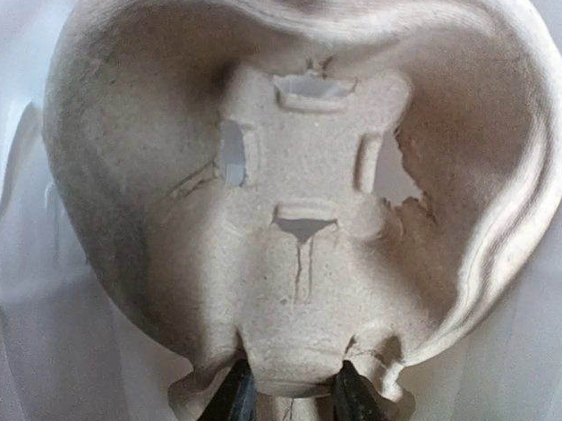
Input: So how far away from us is pixel (450,114) in this picture? Tell me briefly.
Output: Depth: 61mm.
Input: Is pixel (413,324) less than 30mm from the camera? Return a boolean.
Output: False
Input: Checking: how far is pixel (441,266) from my camera right now? Answer in a sentence.
Output: It's about 68mm away.
Input: Tell me how far it is between pixel (448,111) and pixel (413,324). Tell me briefly.
Output: 56mm or so.
Input: Verify: pixel (448,111) has smaller depth from the camera than pixel (375,225). Return a boolean.
Output: True
Input: Camera-to-pixel (334,341) range? Tell me briefly.
Output: Roughly 76mm from the viewpoint.
Input: Along the viewing direction, how far away is pixel (486,301)? Tell me briefly.
Output: Close to 62mm.
